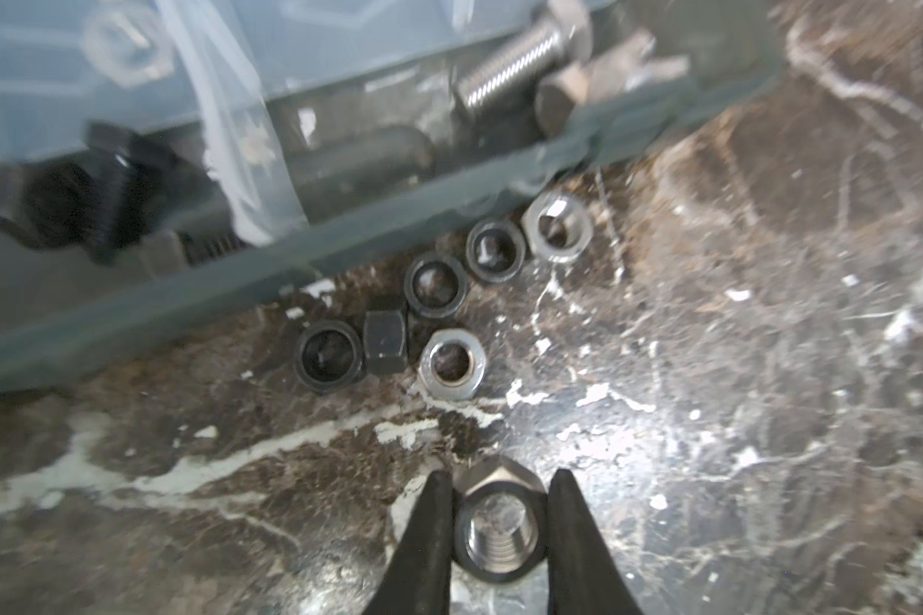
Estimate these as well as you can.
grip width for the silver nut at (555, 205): 25 millimeters
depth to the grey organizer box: 71 millimeters
